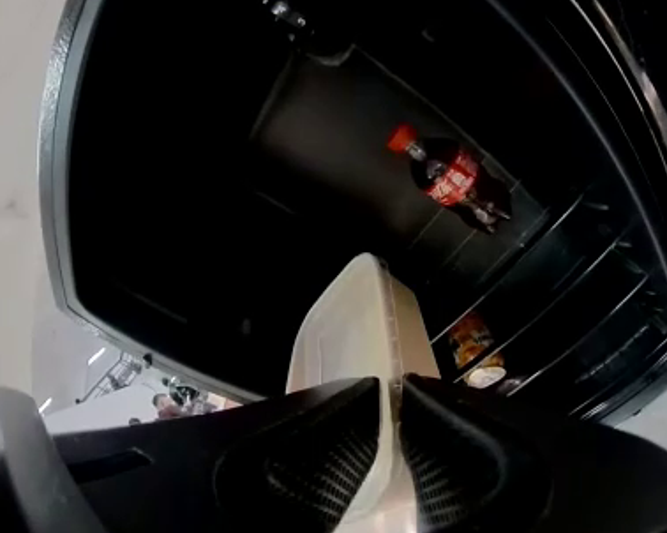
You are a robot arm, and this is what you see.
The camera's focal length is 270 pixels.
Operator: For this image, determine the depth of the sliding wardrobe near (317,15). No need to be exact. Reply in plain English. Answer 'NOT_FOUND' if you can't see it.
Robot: NOT_FOUND
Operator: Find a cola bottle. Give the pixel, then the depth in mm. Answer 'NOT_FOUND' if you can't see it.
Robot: (447,173), 251 mm
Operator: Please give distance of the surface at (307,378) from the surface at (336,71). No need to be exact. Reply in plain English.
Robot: Best guess: 427 mm.
